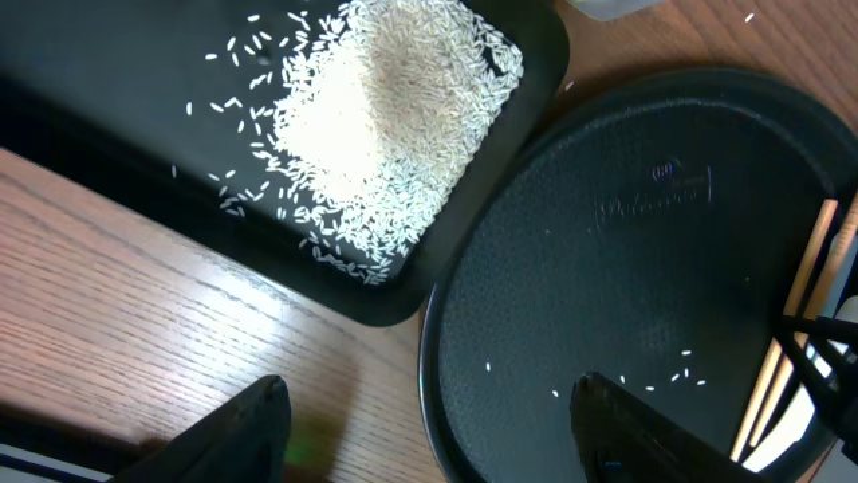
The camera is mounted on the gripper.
> The round tray at pixel (626, 260) sideways from the fingers: how far? Measure in millimetres.
133 millimetres to the right
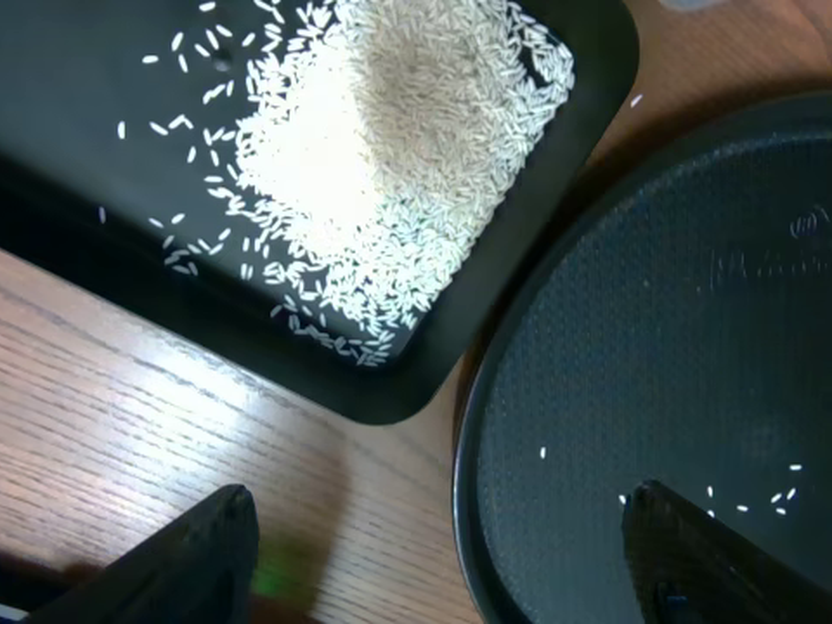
> The black rectangular tray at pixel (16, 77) sideways from the fingers: how far? Measure in millimetres.
158 millimetres to the left
